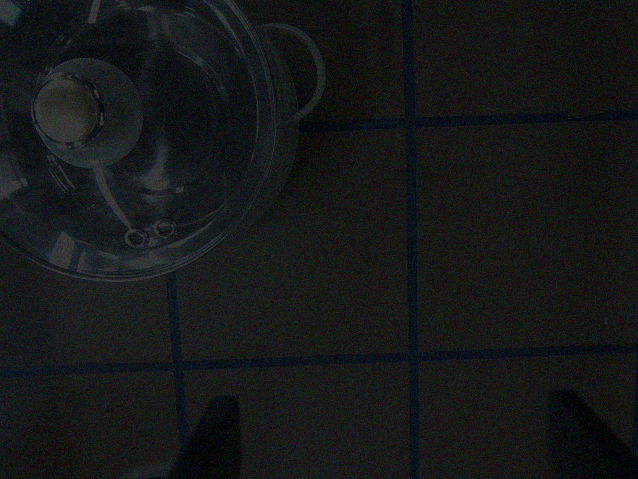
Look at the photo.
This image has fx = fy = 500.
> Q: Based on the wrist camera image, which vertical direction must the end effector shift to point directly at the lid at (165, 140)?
Up
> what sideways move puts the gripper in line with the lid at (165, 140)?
Left: 15.1 cm
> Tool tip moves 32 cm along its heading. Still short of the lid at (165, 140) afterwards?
No
